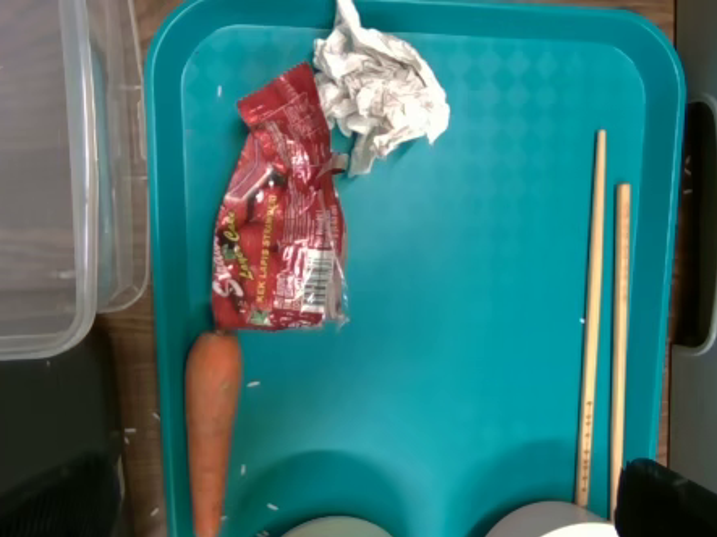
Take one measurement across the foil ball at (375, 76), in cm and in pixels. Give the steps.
Actual span ≈ 5.5 cm
Endpoints: (320, 100), (422, 57)
Apparent span = √((422 − 320)² + (100 − 57)²) = 111 px
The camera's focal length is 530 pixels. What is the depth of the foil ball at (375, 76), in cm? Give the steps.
Depth = focal length × actual span ÷ apparent span = 530 × 5.5 ÷ 111 = 26.3 cm
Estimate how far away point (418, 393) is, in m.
0.324
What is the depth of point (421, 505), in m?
0.335
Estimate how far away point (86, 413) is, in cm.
27.8
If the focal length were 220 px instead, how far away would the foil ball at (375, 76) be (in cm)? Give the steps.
Depth = focal length × actual span ÷ apparent span = 220 × 5.5 ÷ 111 = 10.9 cm
